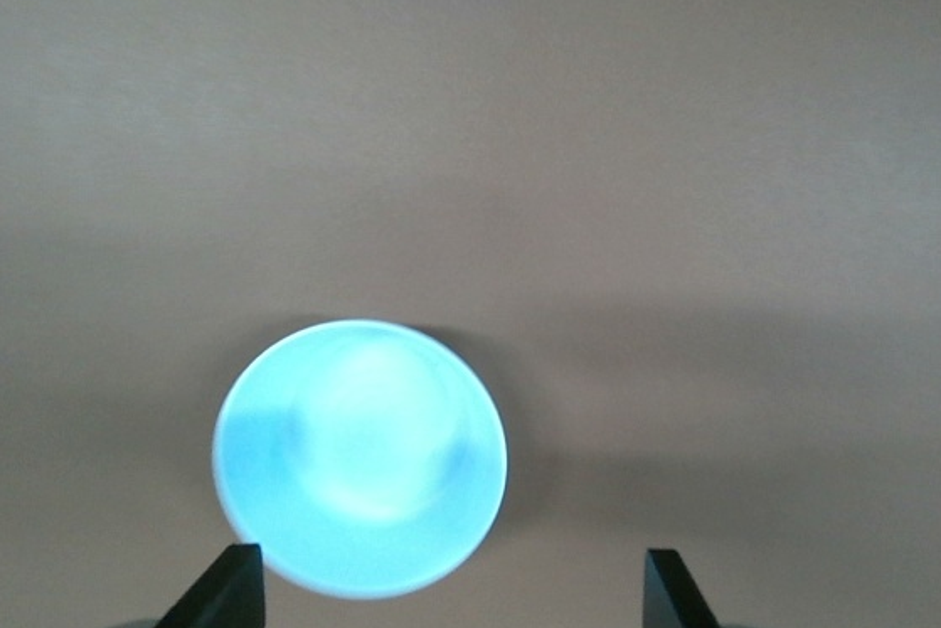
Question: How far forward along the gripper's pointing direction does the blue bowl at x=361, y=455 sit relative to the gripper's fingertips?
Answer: Around 14.4 cm to go.

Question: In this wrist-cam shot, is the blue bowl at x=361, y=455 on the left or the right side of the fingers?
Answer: Left.

